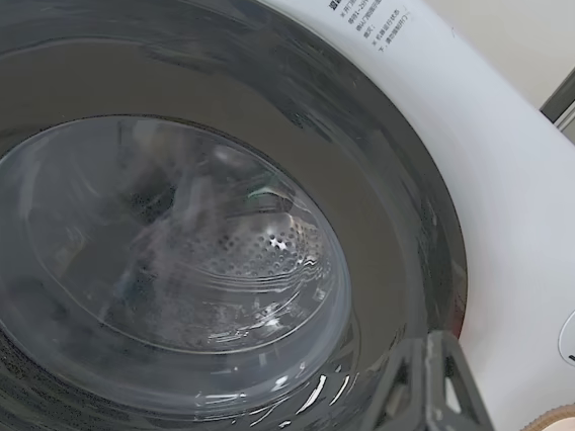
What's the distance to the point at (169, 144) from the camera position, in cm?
approx. 42.9 centimeters
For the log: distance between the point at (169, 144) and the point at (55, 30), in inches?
approx. 4.6 inches
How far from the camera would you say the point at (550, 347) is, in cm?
approx. 42.4 centimeters
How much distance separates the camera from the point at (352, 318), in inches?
approx. 16.1 inches
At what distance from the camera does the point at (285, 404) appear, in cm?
approx. 48.0 centimeters
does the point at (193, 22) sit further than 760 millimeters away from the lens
no
